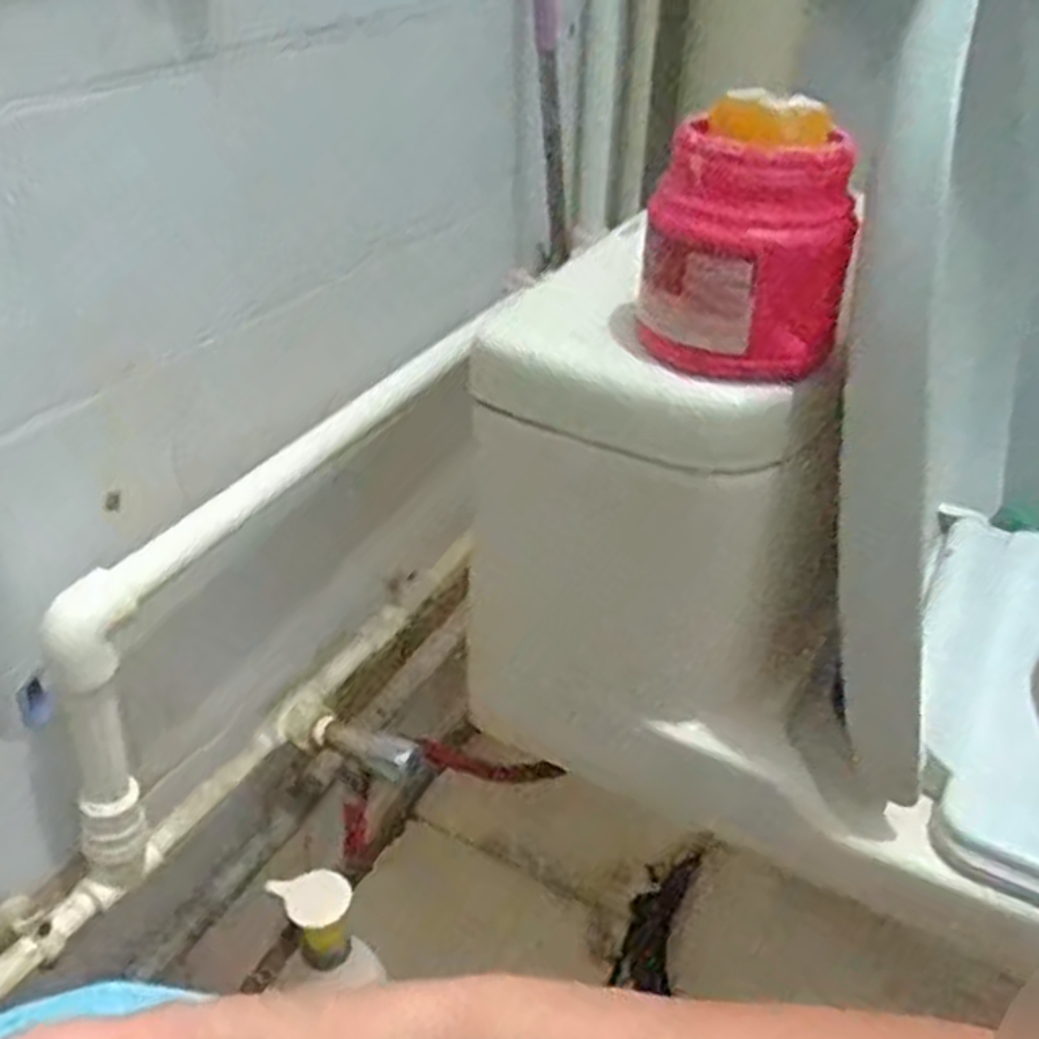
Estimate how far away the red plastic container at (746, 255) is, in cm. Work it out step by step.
Edges: (746, 91), (746, 382)
Physical size ≈ 14.0 cm
Size in the image = 382 - 91 = 291 px
Focal length ≈ 1070 px
Depth = focal length * physical size / size in the image = 1070 * 14.0 / 291 = 51.5 cm
